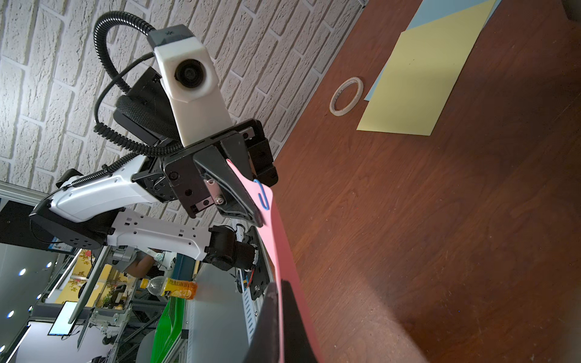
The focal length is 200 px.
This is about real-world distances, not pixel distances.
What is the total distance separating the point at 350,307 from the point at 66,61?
82.3 centimetres

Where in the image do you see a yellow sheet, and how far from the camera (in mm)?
(421, 78), 345 mm

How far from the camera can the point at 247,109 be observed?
2.251 ft

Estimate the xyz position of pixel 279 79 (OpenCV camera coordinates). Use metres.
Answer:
(-0.003, -0.305, 0.674)

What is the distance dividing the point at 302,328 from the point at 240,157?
135mm

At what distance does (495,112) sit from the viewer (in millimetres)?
246

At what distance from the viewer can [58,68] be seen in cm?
52.0

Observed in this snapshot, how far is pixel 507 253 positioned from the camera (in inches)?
7.84

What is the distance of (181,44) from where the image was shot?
15.0 centimetres

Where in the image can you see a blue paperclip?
[262,194]

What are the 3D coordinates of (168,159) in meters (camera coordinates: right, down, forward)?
(-0.102, -0.016, 0.186)

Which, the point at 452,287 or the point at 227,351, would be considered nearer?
the point at 452,287

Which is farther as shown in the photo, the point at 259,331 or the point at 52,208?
the point at 52,208

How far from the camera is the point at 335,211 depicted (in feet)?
1.30

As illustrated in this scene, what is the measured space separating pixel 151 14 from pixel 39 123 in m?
0.42

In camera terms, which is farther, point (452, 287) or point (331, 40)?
point (331, 40)

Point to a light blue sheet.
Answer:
(449,9)

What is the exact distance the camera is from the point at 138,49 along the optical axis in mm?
541

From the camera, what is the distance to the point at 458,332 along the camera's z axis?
207 mm

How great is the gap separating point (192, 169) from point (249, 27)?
568 mm
